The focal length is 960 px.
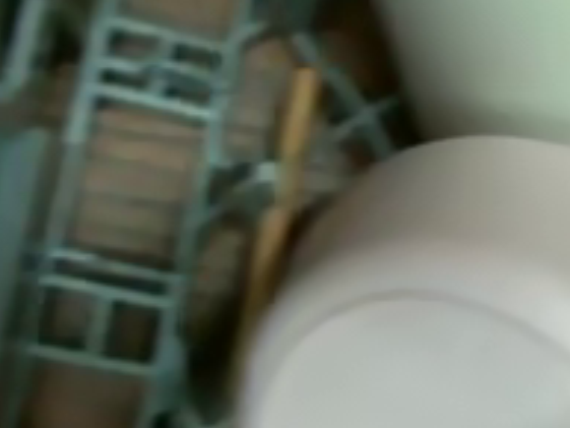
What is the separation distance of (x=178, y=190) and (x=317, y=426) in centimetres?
10.4

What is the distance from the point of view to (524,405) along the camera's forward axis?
0.170 m

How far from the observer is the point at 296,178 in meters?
0.257

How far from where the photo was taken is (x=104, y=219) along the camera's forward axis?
273 millimetres

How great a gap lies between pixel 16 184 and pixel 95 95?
0.054 meters

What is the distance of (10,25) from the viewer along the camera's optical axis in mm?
197

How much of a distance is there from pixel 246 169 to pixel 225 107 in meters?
0.019

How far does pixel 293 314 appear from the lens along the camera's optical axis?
187 millimetres

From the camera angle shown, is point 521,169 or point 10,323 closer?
point 521,169

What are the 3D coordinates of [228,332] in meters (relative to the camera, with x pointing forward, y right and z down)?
(0.268, -0.015, 0.033)

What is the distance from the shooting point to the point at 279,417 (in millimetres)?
193

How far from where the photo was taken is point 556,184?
17.9cm

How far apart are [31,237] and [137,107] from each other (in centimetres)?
5.5

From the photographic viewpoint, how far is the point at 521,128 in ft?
0.644

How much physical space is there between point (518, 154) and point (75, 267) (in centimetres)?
13.7

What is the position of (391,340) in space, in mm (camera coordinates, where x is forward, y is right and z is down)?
(178, 20, 24)

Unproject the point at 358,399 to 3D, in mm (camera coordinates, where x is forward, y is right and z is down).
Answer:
(185, 15, 36)

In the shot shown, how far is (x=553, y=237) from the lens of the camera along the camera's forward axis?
0.170 meters

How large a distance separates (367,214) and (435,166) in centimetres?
1.6
